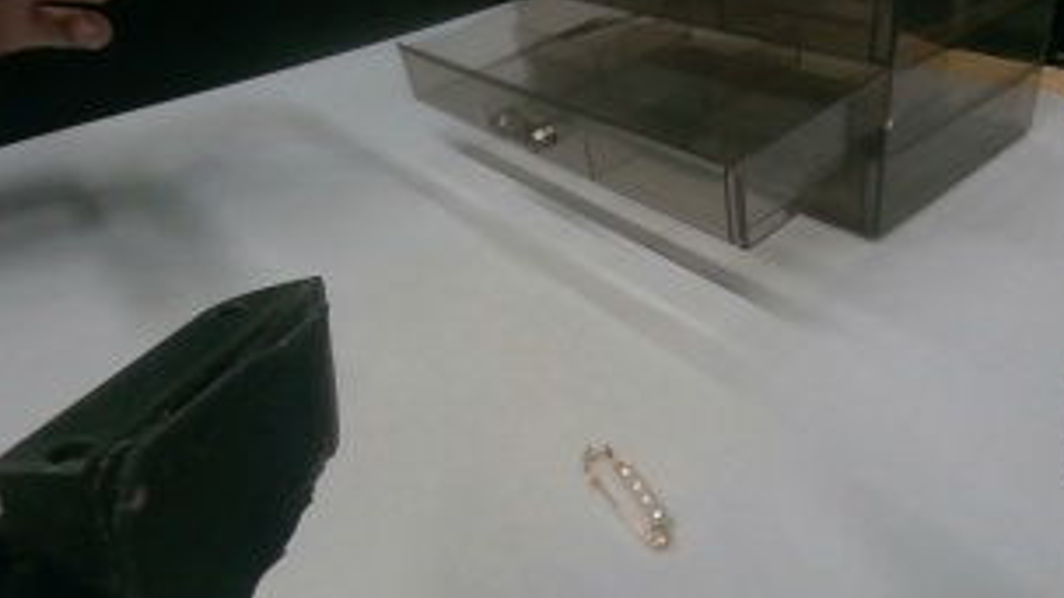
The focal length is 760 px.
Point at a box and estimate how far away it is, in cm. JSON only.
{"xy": [757, 54], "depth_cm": 30.7}
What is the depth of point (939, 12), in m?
0.270
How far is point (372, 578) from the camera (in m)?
0.192
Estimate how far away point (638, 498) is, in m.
0.206
